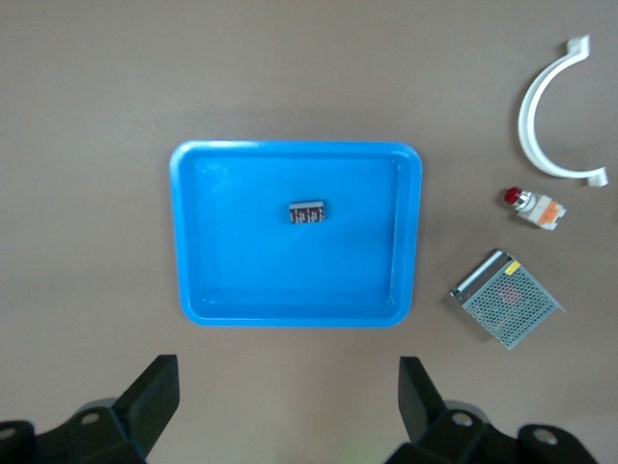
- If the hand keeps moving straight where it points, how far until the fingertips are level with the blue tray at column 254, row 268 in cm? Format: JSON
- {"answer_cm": 39.0}
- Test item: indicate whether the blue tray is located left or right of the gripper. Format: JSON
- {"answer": "left"}
